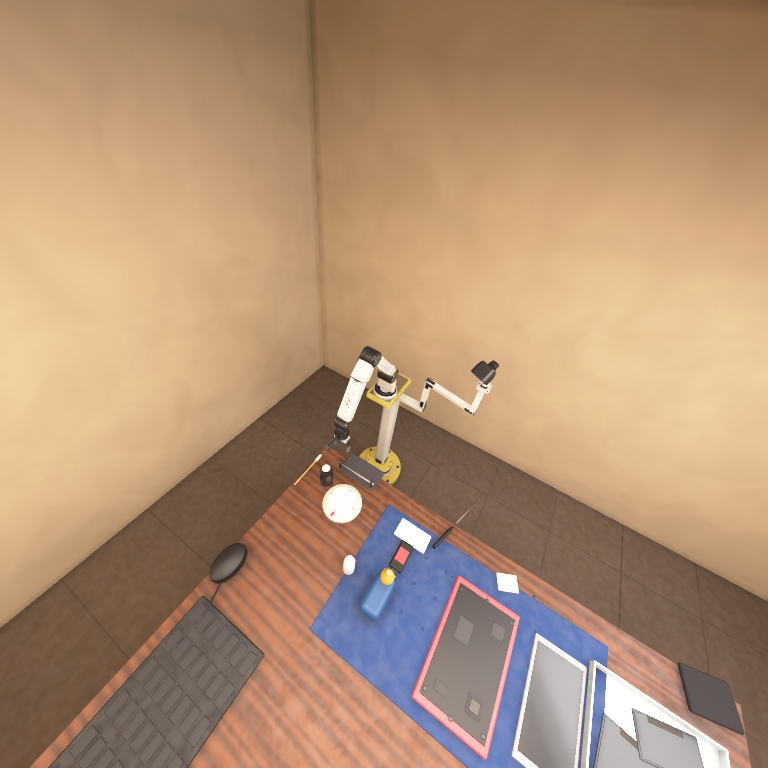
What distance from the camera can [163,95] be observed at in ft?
4.201

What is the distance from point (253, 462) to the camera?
2.494 metres

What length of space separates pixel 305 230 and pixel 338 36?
1009mm

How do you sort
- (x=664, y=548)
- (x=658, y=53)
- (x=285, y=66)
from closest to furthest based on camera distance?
(x=658, y=53) → (x=285, y=66) → (x=664, y=548)

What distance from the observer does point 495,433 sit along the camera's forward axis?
2.628 meters

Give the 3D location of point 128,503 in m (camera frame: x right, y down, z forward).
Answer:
(-1.649, 0.771, 2.016)

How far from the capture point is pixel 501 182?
161.3 cm

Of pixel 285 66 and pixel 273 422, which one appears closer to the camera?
pixel 285 66

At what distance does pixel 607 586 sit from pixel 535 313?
1.927 metres

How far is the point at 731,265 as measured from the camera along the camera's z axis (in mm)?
1350

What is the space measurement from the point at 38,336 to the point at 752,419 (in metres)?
3.372

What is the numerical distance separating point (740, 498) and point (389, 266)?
2.634 meters

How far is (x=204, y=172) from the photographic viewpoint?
1.538 m

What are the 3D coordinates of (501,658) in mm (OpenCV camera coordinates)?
(449, 1048, 1192)

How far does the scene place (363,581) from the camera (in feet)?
4.383

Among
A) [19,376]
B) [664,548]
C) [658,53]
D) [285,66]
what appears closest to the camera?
[658,53]

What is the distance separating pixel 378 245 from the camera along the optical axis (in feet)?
7.212

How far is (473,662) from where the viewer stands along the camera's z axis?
1175 millimetres

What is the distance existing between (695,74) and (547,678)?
227.8 cm

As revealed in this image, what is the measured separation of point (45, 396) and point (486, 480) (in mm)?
2761

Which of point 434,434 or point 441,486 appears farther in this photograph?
point 434,434

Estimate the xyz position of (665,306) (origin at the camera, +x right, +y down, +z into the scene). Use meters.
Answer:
(1.396, -0.384, 1.549)

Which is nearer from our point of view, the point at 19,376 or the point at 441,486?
the point at 19,376
